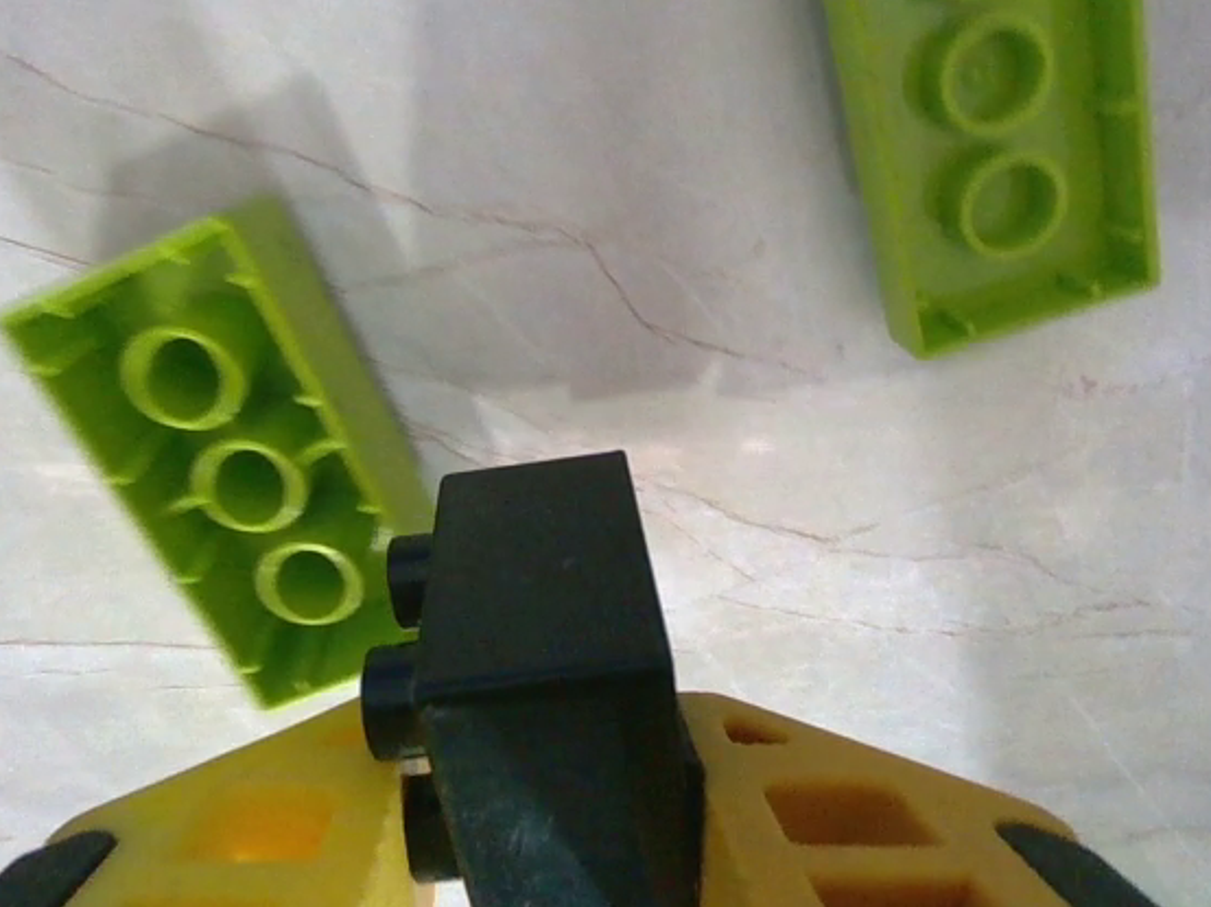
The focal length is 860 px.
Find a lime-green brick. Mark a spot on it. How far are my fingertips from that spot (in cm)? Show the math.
Where the fingertips would meet: at (552, 739), depth ≈ 9.3 cm
Lime-green brick: at (202, 363), depth ≈ 11.3 cm
Ahead = object depth − fingertip depth = 11.3 − 9.3 = 2.0 cm
Right of the fingertips ≈ -4.6 cm
Down from the fingertips ≈ -4.2 cm
Distance = √(ahead² + right² + down²) = √(2.0² + (-4.6)² + (-4.2)²) = 6.5 cm
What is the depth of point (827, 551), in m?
0.140
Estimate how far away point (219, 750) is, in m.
0.154
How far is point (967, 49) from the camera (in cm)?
10.3
